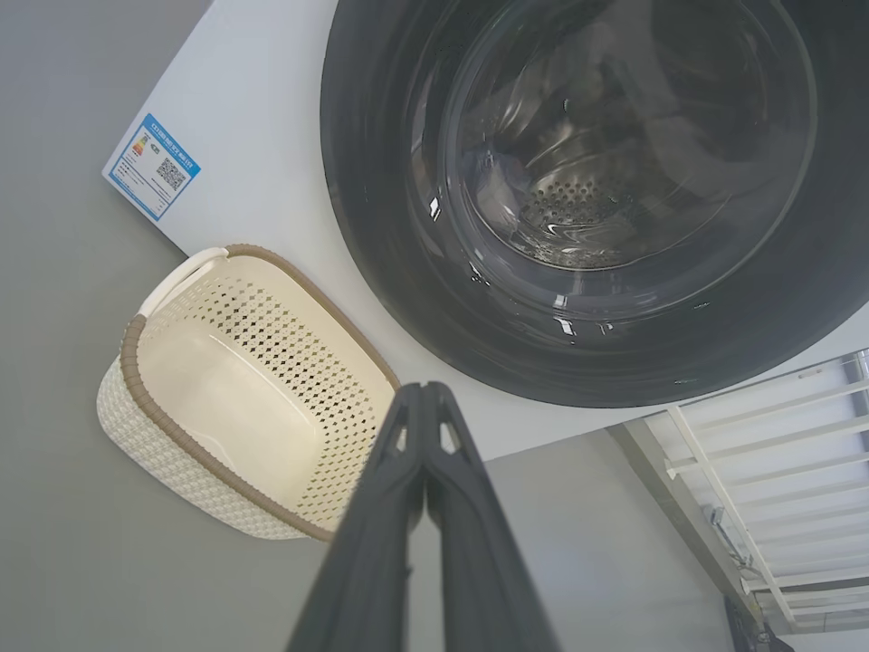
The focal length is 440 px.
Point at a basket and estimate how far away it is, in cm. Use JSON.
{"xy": [249, 388], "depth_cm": 52.8}
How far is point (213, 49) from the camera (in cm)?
35.7
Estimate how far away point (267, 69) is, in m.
0.358
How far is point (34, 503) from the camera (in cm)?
32.7
